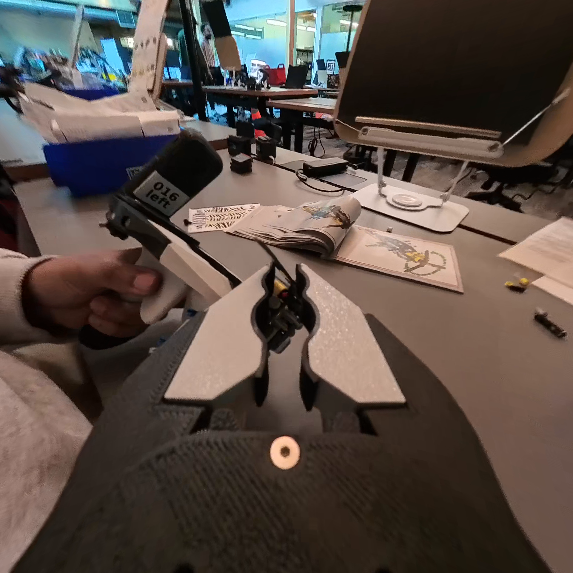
Q1. Depth to the sticker sheet seen at (223, 215), please. Report lengths in cm. Leave out the unit.
A1. 47.3

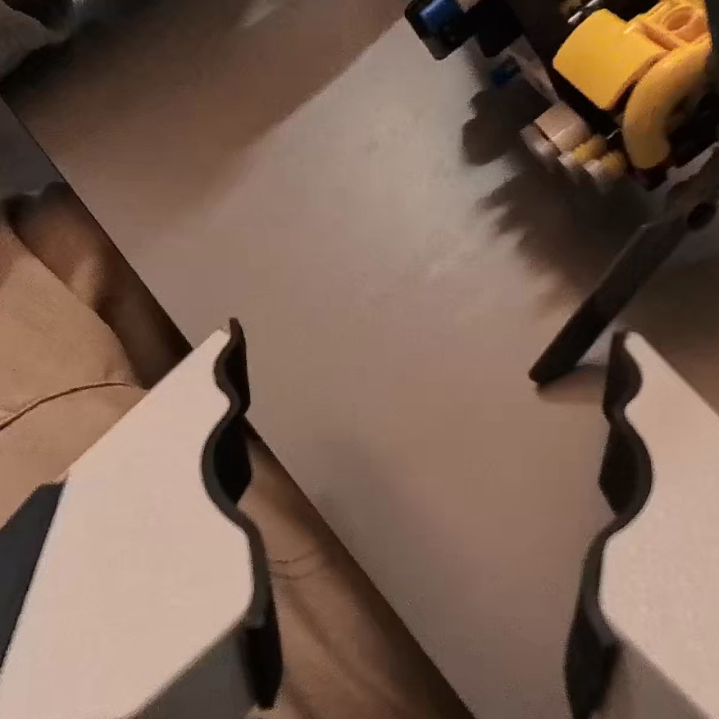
Q2. Depth to the table seen at (325, 279), please. Report lengths in cm. Leave out the unit.
A2. 19.9

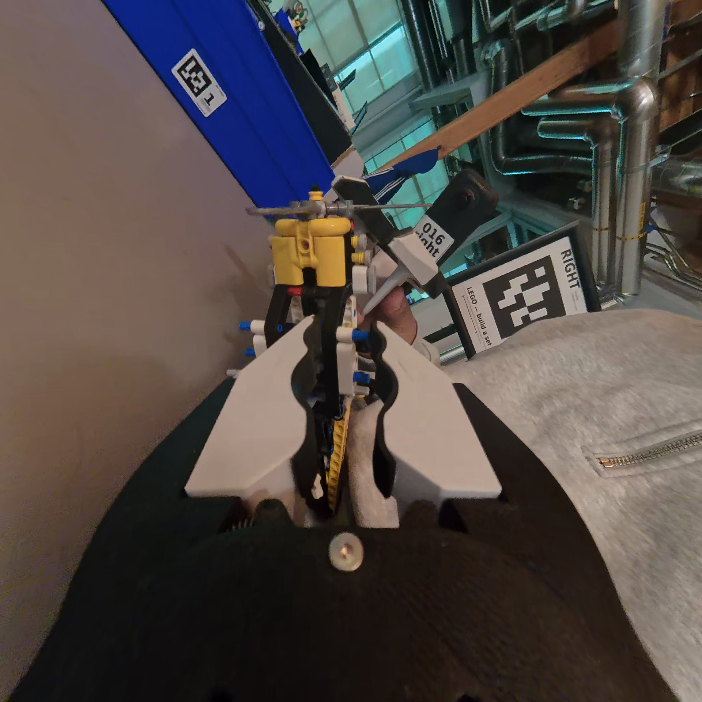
Q3. Depth to the thin rotor blades seen at (304, 209), please. Report lengths in cm. Leave out the unit.
A3. 13.8

